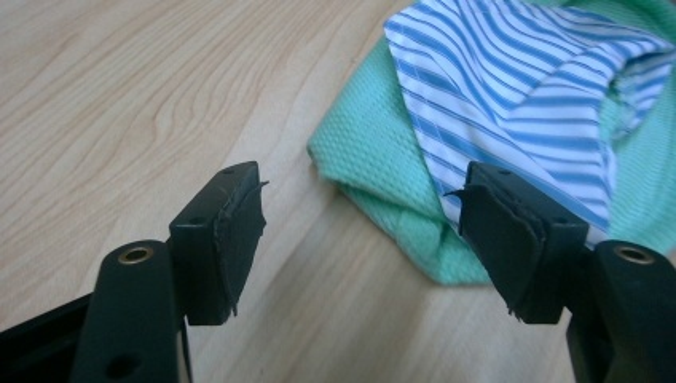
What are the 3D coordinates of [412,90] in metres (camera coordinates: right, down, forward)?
(0.023, -0.032, 0.108)

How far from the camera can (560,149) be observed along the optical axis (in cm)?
11.2

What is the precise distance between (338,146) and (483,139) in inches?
1.72

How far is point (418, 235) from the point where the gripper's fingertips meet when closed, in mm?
20

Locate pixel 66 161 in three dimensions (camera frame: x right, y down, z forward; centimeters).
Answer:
(-10.9, -1.2, 13.7)

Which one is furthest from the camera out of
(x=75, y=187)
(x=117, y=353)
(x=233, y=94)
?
(x=233, y=94)

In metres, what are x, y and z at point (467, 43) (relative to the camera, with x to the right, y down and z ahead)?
(0.048, -0.054, 0.126)

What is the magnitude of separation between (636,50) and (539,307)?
13.8cm

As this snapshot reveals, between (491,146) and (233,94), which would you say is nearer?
(491,146)

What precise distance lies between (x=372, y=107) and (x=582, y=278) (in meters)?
0.070

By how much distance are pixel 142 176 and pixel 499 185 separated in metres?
0.126

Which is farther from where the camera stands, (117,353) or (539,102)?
(539,102)

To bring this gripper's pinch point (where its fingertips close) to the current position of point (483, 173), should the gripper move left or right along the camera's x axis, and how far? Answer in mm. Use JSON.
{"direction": "right", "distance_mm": 27}

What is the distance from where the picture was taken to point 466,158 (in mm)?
104

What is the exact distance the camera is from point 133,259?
0.070m

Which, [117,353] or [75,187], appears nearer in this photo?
[117,353]

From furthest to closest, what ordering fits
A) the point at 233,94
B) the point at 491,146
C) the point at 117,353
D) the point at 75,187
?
1. the point at 233,94
2. the point at 75,187
3. the point at 491,146
4. the point at 117,353

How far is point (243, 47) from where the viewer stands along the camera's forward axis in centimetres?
16.9

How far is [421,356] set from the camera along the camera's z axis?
107mm

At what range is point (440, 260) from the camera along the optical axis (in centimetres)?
11.8

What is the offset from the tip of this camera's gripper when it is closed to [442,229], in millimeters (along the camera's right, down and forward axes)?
(22, 9, -6)

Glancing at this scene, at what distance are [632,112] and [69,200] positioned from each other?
22.6 cm

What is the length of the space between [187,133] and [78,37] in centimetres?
8.7

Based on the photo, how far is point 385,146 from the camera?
103 millimetres

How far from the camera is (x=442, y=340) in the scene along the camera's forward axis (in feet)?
0.358

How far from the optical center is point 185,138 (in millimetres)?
144

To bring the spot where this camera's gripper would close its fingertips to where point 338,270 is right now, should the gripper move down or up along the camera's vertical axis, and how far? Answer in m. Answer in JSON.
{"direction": "down", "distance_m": 0.025}
